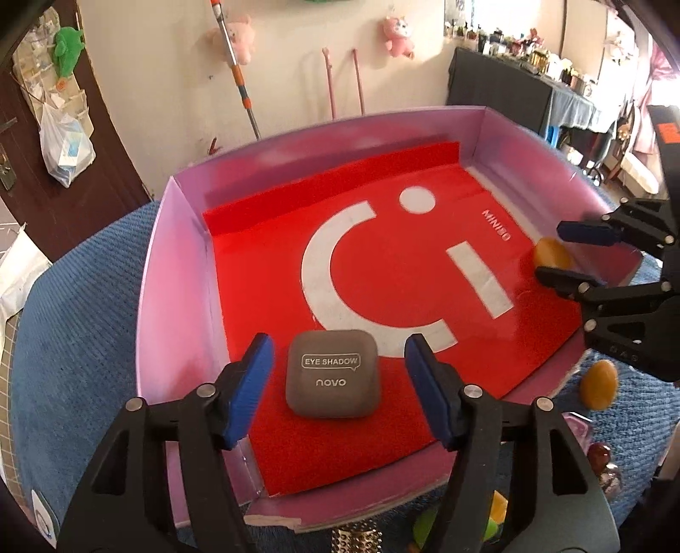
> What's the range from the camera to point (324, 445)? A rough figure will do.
That's 12 cm.
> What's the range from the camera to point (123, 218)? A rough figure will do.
That's 26 cm.
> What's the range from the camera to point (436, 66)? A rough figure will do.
That's 106 cm.
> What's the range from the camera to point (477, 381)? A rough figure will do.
That's 13 cm.
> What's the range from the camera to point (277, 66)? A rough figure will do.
That's 88 cm.
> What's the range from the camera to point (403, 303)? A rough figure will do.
That's 17 cm.
